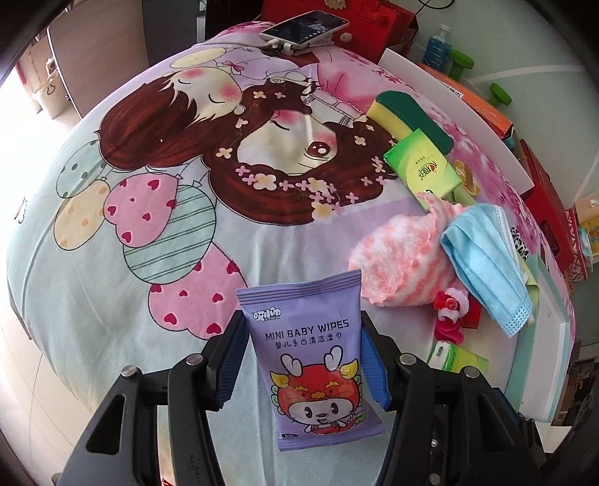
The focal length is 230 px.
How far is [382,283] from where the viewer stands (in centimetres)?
13.9

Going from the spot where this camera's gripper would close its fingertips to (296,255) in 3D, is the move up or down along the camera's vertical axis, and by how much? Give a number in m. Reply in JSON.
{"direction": "up", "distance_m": 0.036}

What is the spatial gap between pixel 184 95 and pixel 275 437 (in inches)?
11.41

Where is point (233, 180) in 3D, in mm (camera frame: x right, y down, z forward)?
(-47, -57, 158)

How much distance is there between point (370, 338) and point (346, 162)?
15.0 cm

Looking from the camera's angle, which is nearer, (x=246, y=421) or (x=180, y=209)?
(x=246, y=421)

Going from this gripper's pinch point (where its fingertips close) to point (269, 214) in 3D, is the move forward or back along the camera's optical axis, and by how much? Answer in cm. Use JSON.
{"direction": "forward", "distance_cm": 2.4}

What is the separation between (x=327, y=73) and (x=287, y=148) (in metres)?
0.17

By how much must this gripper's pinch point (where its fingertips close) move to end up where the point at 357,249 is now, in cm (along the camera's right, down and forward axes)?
(4.0, -4.0, 2.0)

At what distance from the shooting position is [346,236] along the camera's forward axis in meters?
0.16

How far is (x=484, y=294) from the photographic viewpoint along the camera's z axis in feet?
0.36

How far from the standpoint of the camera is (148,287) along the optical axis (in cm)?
12.5

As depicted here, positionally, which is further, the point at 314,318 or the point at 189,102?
the point at 189,102

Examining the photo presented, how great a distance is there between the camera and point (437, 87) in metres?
0.28

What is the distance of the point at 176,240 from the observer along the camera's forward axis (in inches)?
5.39

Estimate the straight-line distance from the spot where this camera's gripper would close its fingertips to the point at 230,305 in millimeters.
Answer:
42

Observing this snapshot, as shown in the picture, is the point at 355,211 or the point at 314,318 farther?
the point at 355,211

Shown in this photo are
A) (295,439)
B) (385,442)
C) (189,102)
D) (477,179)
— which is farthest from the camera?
(477,179)

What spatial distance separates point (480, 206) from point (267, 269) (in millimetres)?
159

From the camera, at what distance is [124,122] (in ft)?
0.46

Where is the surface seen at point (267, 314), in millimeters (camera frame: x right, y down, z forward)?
(-14, 27, 104)

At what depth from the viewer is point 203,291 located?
132 mm

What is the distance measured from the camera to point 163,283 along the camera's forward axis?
0.13 metres

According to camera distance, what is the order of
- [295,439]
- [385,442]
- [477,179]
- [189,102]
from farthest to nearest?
[477,179] > [189,102] > [385,442] > [295,439]

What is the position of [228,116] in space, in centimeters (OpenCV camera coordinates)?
(-6.3, -12.6, 17.1)
